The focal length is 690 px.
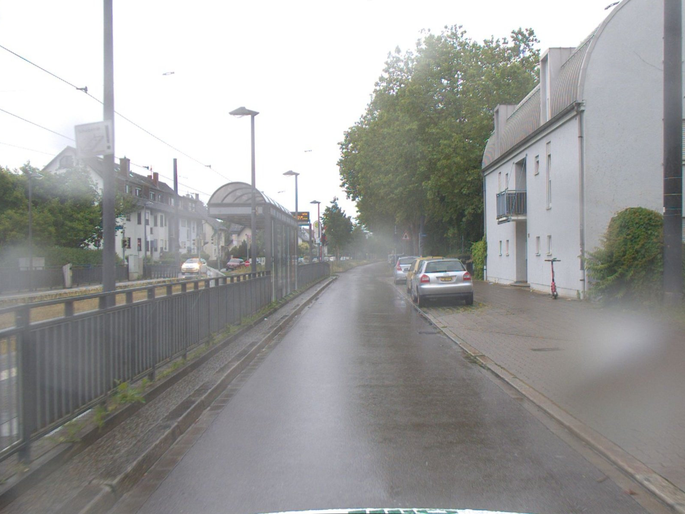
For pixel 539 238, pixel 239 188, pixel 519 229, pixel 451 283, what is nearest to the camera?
pixel 239 188

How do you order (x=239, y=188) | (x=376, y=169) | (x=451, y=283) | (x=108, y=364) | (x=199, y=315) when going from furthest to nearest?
(x=376, y=169)
(x=451, y=283)
(x=239, y=188)
(x=199, y=315)
(x=108, y=364)

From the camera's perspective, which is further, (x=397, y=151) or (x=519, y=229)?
(x=397, y=151)

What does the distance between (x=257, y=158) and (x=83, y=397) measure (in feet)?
37.2

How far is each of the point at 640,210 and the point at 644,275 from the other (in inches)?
57.9

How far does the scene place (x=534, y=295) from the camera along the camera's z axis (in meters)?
23.5

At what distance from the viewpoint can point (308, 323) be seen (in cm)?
1608

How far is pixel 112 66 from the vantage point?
6.43 meters

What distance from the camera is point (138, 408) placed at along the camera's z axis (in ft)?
20.7

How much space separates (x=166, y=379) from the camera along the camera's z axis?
7.49m

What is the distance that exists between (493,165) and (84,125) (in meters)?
29.7

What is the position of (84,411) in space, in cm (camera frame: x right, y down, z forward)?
(-199, 114, 543)

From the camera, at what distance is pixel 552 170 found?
24.4 meters

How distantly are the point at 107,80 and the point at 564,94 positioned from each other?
18818 mm

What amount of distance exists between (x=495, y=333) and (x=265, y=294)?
18.2 feet

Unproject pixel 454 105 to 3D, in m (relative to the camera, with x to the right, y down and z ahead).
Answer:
(7.24, -9.31, 44.39)

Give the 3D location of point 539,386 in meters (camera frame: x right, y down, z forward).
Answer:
(2.32, 1.45, 8.07)

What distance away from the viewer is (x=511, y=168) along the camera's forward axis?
30.8 meters

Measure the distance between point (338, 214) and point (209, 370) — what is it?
65006 mm

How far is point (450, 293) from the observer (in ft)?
68.1

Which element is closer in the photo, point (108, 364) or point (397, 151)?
point (108, 364)

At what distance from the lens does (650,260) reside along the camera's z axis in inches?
637
